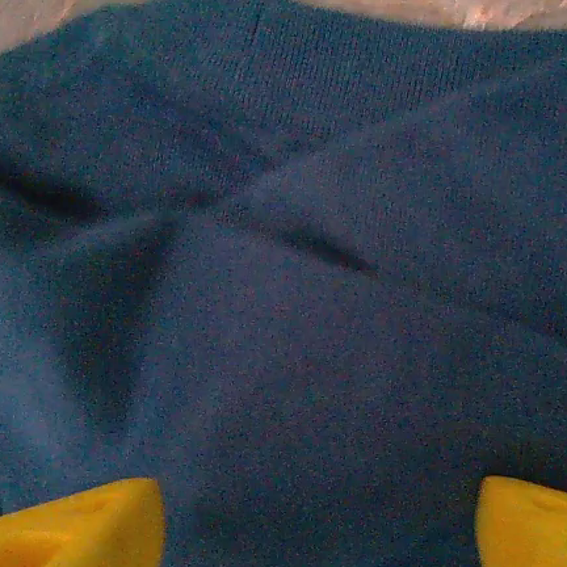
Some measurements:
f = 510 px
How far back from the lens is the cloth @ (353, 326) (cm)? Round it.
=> Around 10 cm.
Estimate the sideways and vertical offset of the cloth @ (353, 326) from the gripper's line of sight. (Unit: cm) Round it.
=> 1 cm to the right / 3 cm up.
